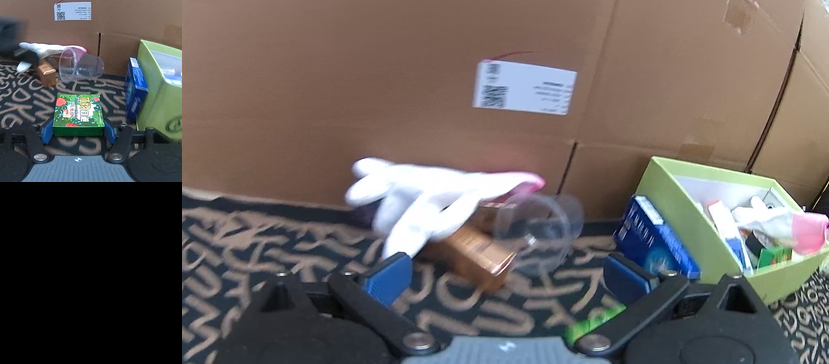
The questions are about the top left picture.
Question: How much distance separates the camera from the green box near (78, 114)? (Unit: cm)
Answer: 13.1 cm, roughly.

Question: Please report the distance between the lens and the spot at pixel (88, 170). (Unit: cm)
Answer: It's roughly 4.9 cm from the lens.

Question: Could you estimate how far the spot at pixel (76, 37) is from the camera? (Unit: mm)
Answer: It's about 257 mm away.

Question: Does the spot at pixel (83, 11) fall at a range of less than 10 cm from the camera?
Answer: no

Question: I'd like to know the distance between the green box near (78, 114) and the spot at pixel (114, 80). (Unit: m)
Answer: About 0.157 m apart.

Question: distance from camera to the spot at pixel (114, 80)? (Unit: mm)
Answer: Looks like 268 mm.

